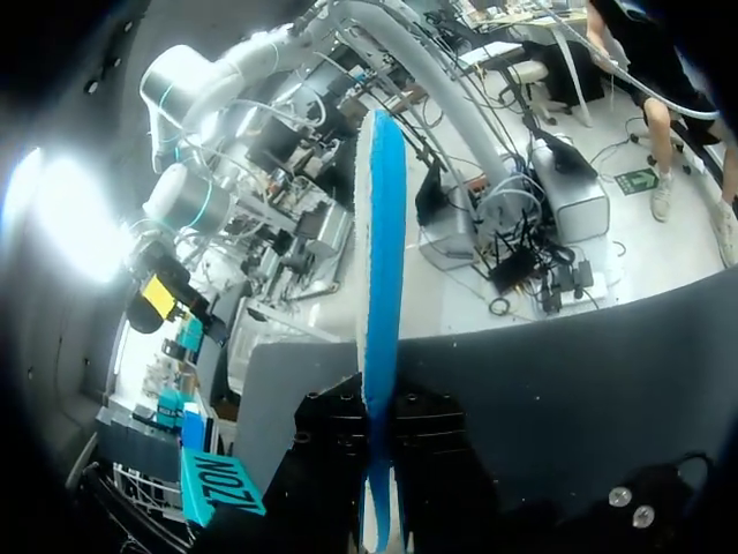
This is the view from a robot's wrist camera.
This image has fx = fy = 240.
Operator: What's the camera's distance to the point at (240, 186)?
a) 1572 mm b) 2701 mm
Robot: a)
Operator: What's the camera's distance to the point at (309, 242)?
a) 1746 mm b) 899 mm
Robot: a)
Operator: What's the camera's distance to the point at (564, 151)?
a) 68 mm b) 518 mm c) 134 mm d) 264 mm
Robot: b)
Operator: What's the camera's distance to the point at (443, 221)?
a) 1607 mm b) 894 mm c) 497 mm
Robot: b)
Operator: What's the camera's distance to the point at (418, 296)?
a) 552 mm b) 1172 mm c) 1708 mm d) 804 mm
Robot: b)
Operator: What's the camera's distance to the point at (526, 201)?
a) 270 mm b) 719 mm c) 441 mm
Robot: b)
